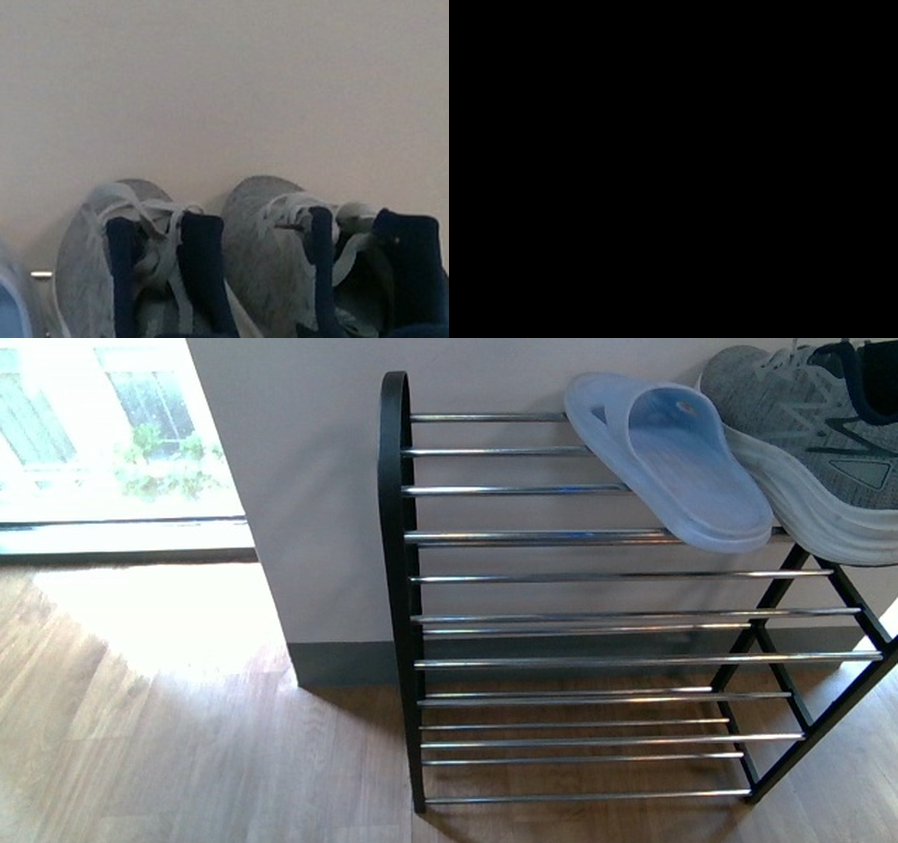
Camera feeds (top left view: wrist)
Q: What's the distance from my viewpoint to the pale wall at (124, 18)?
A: 15.9 inches
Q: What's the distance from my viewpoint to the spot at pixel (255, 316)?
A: 13.2 inches
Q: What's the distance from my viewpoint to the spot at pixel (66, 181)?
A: 17.5 inches
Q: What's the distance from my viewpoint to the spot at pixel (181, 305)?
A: 11.2 inches
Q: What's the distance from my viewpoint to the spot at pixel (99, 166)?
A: 17.5 inches
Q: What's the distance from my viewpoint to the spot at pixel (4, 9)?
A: 15.3 inches
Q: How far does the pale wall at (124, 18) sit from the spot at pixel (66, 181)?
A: 4.4 inches
